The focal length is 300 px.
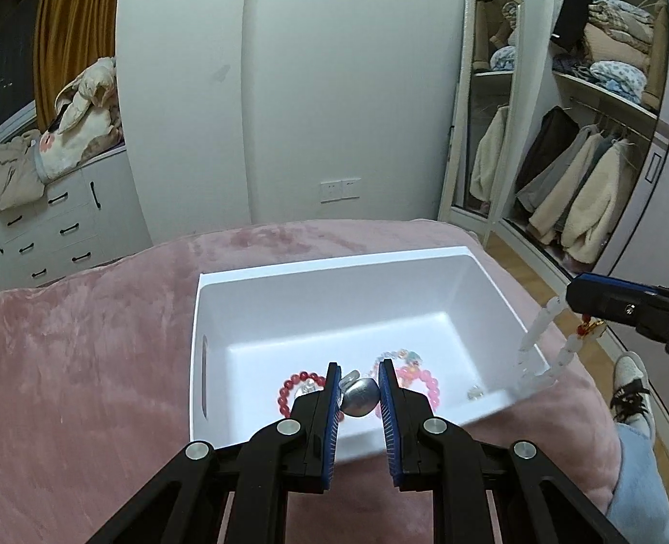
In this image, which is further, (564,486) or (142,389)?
(142,389)

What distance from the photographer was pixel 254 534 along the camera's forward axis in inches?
1.56

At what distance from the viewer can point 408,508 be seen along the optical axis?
0.642 feet

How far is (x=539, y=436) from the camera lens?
224 millimetres

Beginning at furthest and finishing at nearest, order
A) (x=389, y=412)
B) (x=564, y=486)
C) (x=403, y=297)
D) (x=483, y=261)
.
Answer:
(x=483, y=261), (x=403, y=297), (x=389, y=412), (x=564, y=486)

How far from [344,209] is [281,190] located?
0.302 m

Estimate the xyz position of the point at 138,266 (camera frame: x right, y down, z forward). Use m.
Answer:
(-0.327, -0.016, 0.418)

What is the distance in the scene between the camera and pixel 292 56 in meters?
0.793

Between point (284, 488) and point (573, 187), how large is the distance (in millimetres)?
1663

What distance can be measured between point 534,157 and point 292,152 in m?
1.275

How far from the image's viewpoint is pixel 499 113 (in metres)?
1.468

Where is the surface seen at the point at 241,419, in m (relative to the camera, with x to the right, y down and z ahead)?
(-0.095, 0.144, 0.258)

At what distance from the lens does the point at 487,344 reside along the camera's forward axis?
0.933 ft

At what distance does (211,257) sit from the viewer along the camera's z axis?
1.393ft

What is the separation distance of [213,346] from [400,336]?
0.212 meters

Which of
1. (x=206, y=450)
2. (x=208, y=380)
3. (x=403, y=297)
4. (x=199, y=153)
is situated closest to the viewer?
(x=206, y=450)

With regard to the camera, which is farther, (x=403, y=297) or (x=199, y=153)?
(x=199, y=153)

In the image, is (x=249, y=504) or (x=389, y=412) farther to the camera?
(x=389, y=412)

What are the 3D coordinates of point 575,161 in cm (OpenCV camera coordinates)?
(118.7, -59.6, 104.7)

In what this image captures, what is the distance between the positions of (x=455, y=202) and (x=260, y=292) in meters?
2.011

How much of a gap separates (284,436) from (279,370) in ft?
0.793

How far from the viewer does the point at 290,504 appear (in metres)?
0.201

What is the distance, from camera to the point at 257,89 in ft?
2.740
